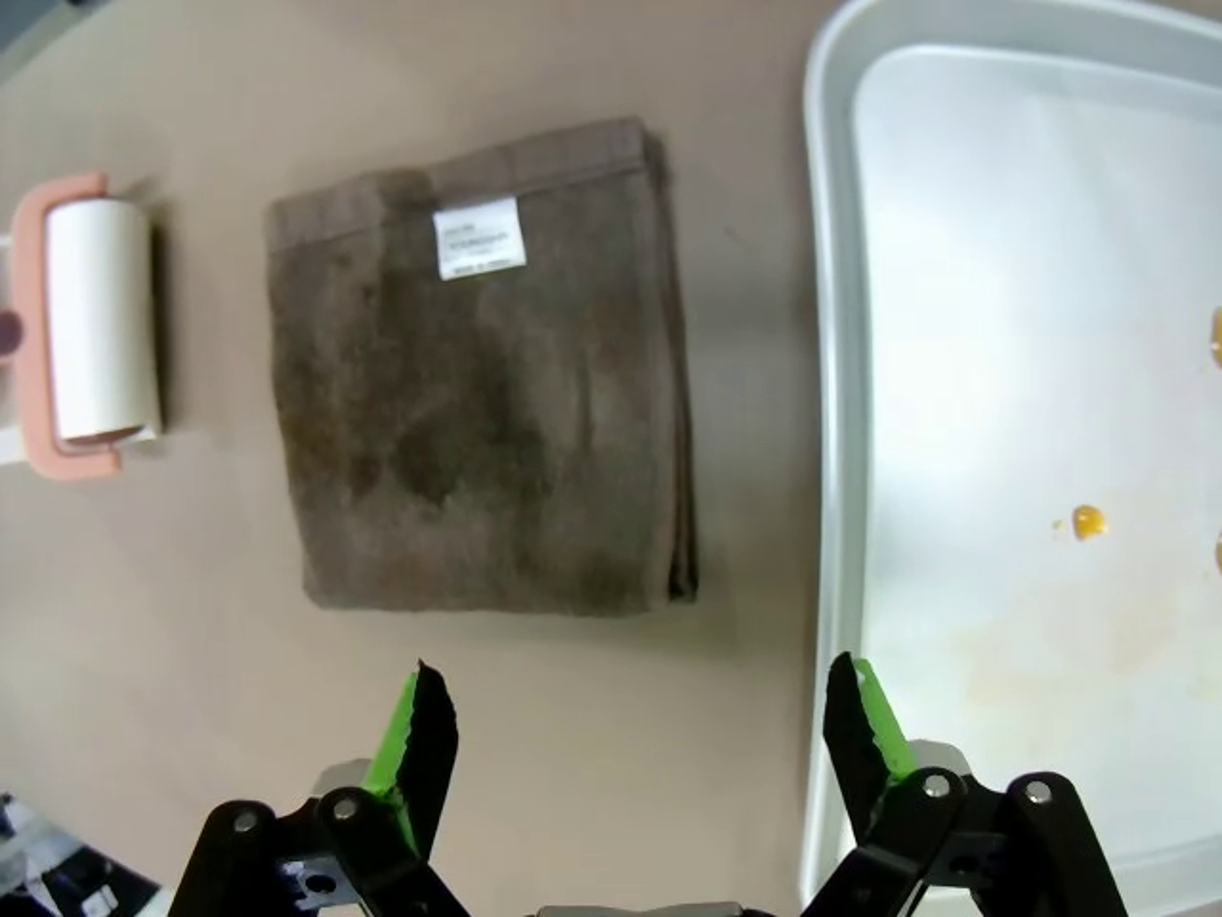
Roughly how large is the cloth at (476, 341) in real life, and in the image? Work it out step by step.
Actual span ~ 16.0 cm
Opposite edges: (456, 158), (507, 610)
Span in the image = sqrt((507 - 456)**2 + (610 - 158)**2) = 455 px
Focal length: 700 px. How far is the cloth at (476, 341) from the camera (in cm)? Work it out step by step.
Distance from the camera = focal length * actual span / span in the image = 700 * 16.0 / 455 = 24.6 cm
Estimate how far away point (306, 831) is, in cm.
9.2
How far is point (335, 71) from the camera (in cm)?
24.1
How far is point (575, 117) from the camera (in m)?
0.223
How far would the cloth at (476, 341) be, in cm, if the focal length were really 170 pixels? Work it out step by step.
Distance from the camera = focal length * actual span / span in the image = 170 * 16.0 / 455 = 6.0 cm
